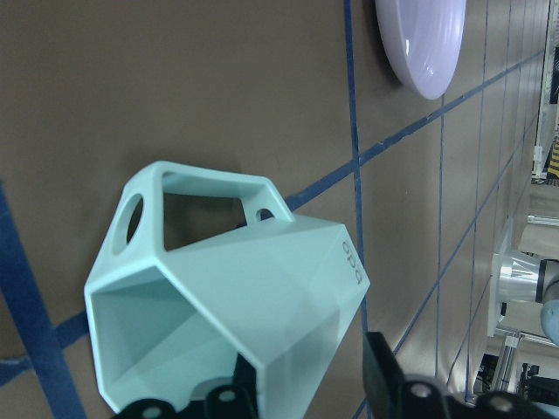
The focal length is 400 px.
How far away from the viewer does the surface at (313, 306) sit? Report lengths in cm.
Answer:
14.8 centimetres.
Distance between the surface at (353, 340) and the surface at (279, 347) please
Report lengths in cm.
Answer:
25.0 centimetres.
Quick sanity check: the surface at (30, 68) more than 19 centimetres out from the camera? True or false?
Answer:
False.
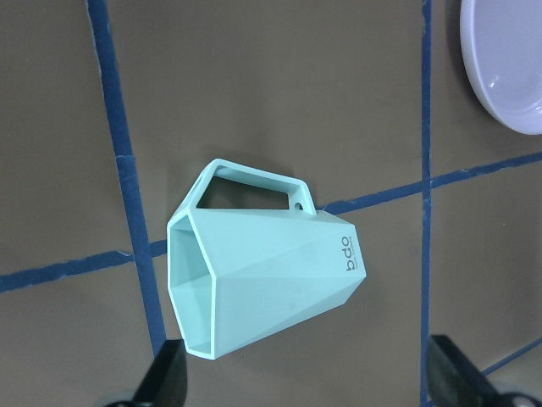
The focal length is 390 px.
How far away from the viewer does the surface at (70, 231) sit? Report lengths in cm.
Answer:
22.3 centimetres.
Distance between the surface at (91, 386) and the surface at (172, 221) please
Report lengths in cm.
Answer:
11.7 centimetres.
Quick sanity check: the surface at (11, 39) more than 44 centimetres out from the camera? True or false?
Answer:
False.
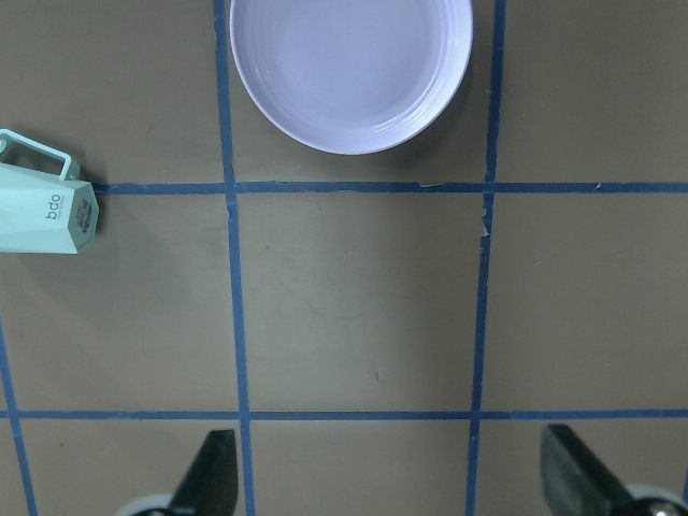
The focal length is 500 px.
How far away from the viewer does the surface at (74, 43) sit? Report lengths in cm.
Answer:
43.7 centimetres.
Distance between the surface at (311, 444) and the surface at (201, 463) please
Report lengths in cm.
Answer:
43.4 centimetres.
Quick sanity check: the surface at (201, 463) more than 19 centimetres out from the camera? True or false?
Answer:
False.
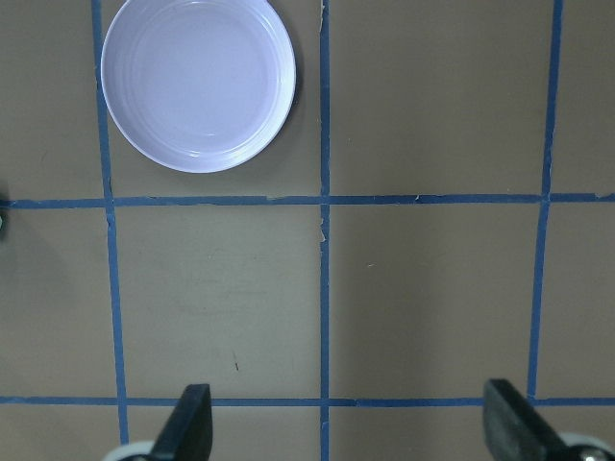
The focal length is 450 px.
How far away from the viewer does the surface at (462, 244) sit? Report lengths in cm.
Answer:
50.0 centimetres.
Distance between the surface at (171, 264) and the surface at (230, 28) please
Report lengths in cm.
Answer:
26.7 centimetres.
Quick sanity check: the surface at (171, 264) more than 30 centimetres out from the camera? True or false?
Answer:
True.
